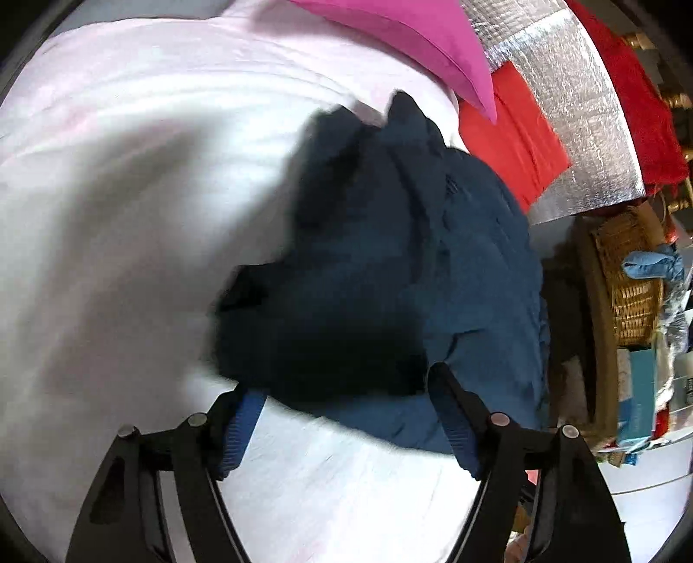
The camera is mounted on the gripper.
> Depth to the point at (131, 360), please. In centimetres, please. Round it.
Approximately 10 centimetres.
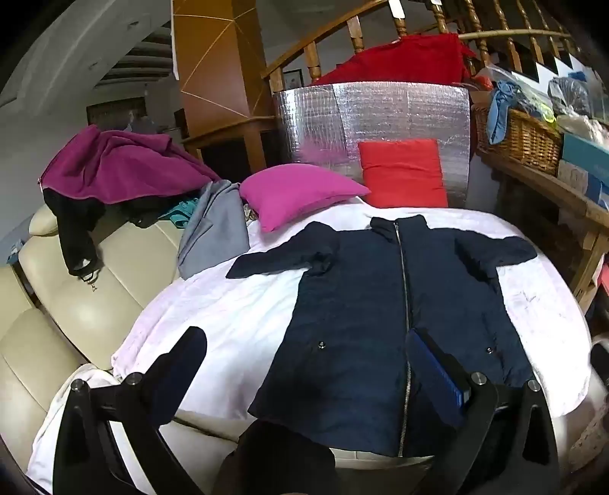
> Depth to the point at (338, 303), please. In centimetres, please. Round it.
Approximately 47 centimetres.
